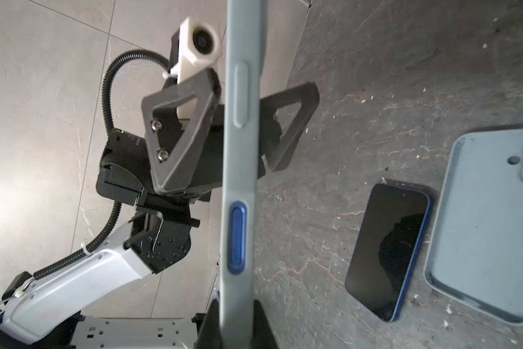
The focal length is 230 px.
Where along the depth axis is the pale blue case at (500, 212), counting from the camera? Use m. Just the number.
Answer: 0.204
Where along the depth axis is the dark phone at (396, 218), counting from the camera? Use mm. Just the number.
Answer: 277
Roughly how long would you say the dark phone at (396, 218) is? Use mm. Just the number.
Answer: 147
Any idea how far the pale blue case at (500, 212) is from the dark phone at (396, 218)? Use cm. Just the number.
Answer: 8.6
